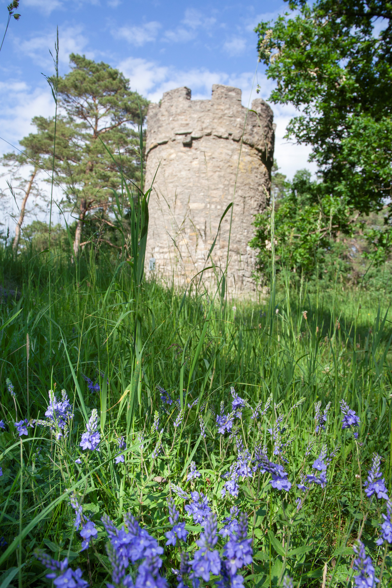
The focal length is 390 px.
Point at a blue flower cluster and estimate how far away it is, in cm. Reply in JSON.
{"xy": [238, 550], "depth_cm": 38.7}
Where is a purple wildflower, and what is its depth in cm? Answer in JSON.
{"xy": [206, 552], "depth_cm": 38.2}
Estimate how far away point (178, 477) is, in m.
0.544
